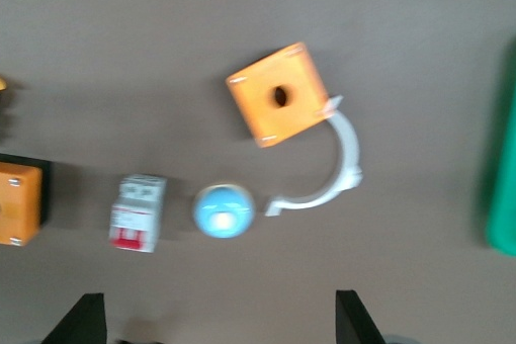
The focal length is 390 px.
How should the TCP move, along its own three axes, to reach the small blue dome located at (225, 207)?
1.0 cm left, 2.6 cm down and 26.1 cm forward
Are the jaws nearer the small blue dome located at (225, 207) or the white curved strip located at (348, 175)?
small blue dome
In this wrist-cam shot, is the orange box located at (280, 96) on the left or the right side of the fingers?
right
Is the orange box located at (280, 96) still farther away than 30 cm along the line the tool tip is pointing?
No
